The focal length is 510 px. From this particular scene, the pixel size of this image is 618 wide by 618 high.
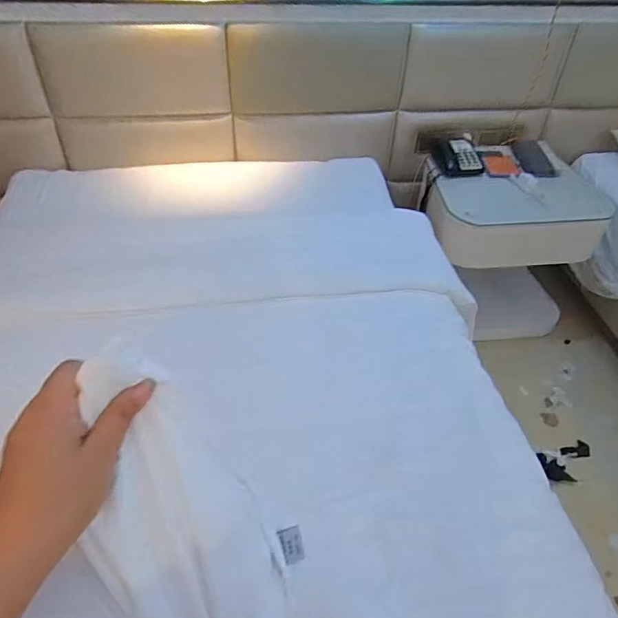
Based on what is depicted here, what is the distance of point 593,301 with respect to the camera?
1.674 meters

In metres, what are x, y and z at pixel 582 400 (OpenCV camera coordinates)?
(0.859, 0.286, 1.587)

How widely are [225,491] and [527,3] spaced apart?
4.659 feet

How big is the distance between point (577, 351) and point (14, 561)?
1.760 metres

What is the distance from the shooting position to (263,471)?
0.983 metres

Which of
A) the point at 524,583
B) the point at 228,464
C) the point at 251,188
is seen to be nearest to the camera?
the point at 524,583

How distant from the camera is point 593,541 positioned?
1374 millimetres

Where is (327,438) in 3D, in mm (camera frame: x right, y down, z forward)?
(37, 260, 1018)

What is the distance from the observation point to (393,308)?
1262 mm

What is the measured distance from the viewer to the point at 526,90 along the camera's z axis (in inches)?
57.33

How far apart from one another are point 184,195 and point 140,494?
1.515m

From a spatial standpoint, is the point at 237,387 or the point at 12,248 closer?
the point at 237,387

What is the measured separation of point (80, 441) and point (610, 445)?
1538 millimetres

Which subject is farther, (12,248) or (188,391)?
(12,248)

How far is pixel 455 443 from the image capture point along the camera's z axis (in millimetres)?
943

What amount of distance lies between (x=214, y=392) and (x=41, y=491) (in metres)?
0.761

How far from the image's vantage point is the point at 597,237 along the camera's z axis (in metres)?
1.602

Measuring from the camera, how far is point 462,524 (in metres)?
0.869

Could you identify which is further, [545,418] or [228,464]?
[545,418]

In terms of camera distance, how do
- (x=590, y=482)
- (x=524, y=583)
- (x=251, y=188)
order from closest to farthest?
(x=524, y=583)
(x=590, y=482)
(x=251, y=188)

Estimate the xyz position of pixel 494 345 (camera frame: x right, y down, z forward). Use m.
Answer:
(0.640, 0.127, 1.744)

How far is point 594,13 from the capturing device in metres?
1.448

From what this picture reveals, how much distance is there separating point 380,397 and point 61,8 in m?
1.387
